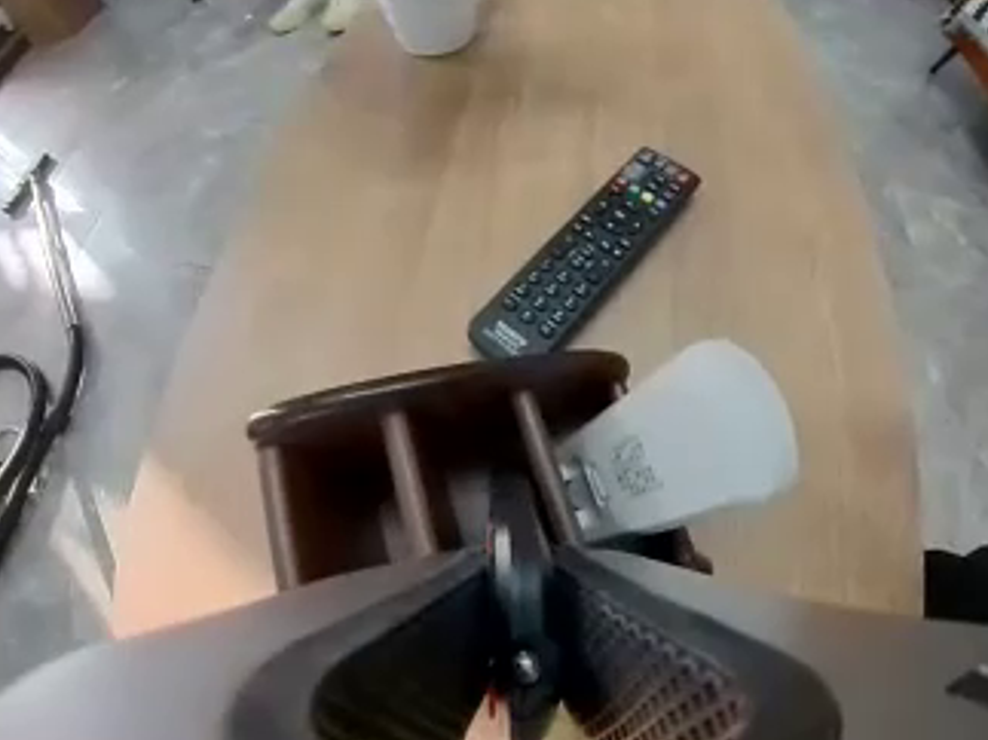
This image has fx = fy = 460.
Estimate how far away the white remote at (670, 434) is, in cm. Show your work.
Physical size ~ 5.0 cm
Edges: (651, 373), (698, 518)
Size in pixels = sqrt((698 - 651)**2 + (518 - 373)**2) = 152 px
Depth = focal length * physical size / size in pixels = 460 * 5.0 / 152 = 15.1 cm
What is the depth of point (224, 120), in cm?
111.5
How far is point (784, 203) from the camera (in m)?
0.315
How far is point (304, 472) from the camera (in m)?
0.153
